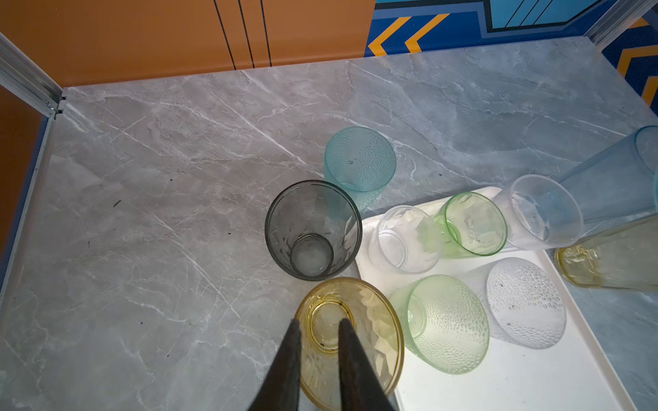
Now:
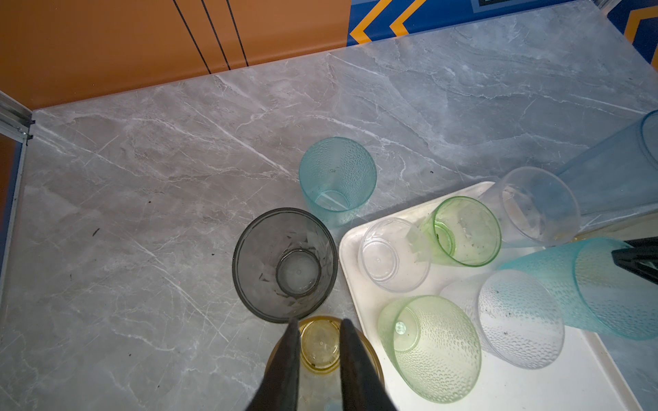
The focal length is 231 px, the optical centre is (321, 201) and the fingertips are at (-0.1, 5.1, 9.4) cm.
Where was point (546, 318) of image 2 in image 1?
[549, 306]
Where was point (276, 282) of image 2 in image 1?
[290, 262]
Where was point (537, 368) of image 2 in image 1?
[540, 348]
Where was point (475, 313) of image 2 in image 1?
[483, 296]
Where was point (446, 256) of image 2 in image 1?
[456, 244]
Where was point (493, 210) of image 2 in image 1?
[500, 208]
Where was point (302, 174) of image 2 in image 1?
[326, 159]
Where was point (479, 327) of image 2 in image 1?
[487, 308]
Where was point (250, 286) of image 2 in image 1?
[274, 255]
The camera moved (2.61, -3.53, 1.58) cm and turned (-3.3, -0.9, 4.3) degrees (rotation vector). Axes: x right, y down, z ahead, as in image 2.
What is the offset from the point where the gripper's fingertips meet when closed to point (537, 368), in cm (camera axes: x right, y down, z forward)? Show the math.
Same point in image 1: (540, 348)
Lens distortion: small
With the camera's turn undone = (540, 348) rotated by (3.3, 0.9, -4.3) degrees = (550, 316)
Disparity in y = 316 - 368 = -52 px
Pixels from centre = 316 - 201 = 115 px
Depth = (focal length * move down - pixels from centre * move ahead) / disparity = (231 * (-3.53) - 115 * 1.58) / (-52) = (-815.43 - 181.7) / (-52) = -997.13 / (-52) = 19.2 cm
Right of the camera ~ 18.0 cm
Down from the camera ~ 13.0 cm
From the fingertips = (right, down, depth) - fingertips = (18.0, 13.0, 19.2) - (-0.1, 5.1, 9.4) = (18.1, 7.9, 9.8) cm
Would closing now pinch that exact spot? no
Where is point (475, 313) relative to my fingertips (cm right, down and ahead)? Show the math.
Same point in image 1: (483, 296)
Lens distortion: small
With the camera's turn undone = (483, 296) rotated by (3.3, 0.9, -4.3) degrees = (491, 269)
Disparity in y = 269 - 313 = -44 px
Pixels from centre = 269 - 201 = 68 px
Depth = (focal length * move down - pixels from centre * move ahead) / disparity = (231 * (-3.53) - 68 * 1.58) / (-44) = (-815.43 - 107.44) / (-44) = -922.87 / (-44) = 21.0 cm
Right of the camera ~ 14.1 cm
Down from the camera ~ 9.6 cm
From the fingertips = (right, down, depth) - fingertips = (14.1, 9.6, 21.0) - (-0.1, 5.1, 9.4) = (14.2, 4.5, 11.6) cm
Would closing now pinch that exact spot? no
